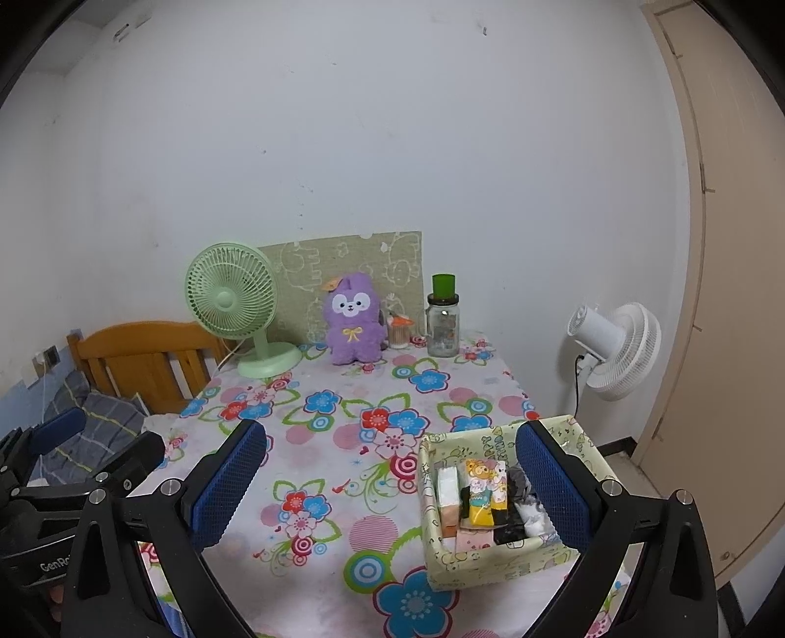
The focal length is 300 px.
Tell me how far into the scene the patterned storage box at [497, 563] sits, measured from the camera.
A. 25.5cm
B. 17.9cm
B.
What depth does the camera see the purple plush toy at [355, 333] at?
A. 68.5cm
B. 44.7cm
A.
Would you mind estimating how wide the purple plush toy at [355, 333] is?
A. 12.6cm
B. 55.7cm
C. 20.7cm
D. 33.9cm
A.
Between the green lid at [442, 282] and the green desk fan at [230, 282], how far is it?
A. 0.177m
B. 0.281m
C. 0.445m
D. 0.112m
C.
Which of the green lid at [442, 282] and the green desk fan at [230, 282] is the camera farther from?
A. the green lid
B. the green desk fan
A.
